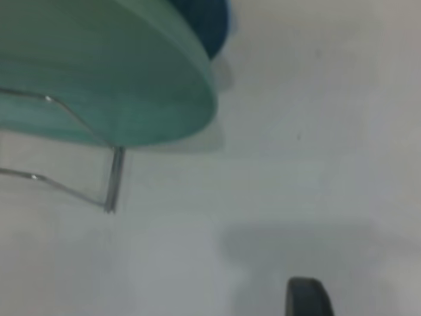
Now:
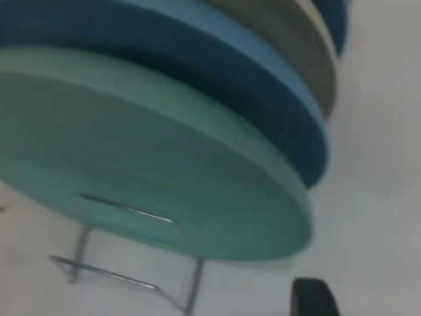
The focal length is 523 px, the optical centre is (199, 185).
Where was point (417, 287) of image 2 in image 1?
[358, 153]
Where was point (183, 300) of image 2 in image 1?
[103, 196]
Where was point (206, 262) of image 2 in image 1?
[127, 151]
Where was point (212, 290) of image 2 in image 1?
[136, 181]
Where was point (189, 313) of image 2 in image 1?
[111, 210]
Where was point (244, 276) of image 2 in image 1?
[170, 163]
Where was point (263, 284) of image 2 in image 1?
[192, 169]
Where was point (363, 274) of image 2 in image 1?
[300, 146]
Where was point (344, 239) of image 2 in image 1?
[277, 110]
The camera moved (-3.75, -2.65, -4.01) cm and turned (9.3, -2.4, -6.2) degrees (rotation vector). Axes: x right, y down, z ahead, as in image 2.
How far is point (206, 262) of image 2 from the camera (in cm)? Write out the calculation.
Match in image 1: (127, 151)
Lens distortion: small
Without the rotation = (127, 151) rotated by (-9.3, 2.4, 6.2) degrees = (149, 230)
Parallax in x = 149 - 206 = -57 px
Pixels from centre = 149 - 199 = -50 px
Depth = (focal length * move right - pixels from centre * move ahead) / parallax = (523 * (-3.75) - (-50) * (-4.01)) / (-57) = (-1961.25 - 200.5) / (-57) = -2161.75 / (-57) = 37.9 cm
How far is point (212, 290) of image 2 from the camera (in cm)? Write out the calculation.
Match in image 1: (136, 181)
Lens distortion: small
Without the rotation = (136, 181) rotated by (-9.3, 2.4, 6.2) degrees = (154, 261)
Parallax in x = 154 - 212 = -58 px
Pixels from centre = 154 - 199 = -45 px
Depth = (focal length * move right - pixels from centre * move ahead) / parallax = (523 * (-3.75) - (-45) * (-4.01)) / (-58) = (-1961.25 - 180.45) / (-58) = -2141.7 / (-58) = 36.9 cm
